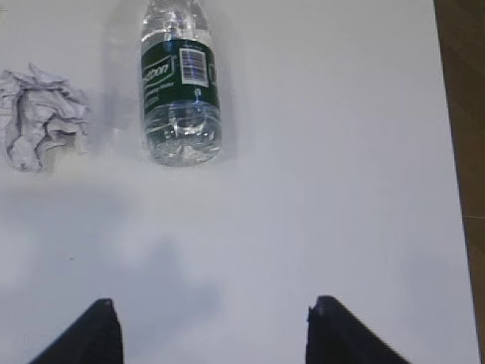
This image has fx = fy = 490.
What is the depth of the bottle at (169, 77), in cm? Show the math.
Physical span: about 5.9 cm
Opposite edges: (141, 79), (216, 76)
Span in pixels = sqrt((216 - 141)^2 + (79 - 76)^2) = 75 px
Depth = focal length * physical span / span in pixels = 490 * 5.9 / 75 = 38.5 cm
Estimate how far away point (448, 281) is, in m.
0.41
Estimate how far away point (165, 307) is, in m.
0.37
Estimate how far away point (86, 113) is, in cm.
37.1
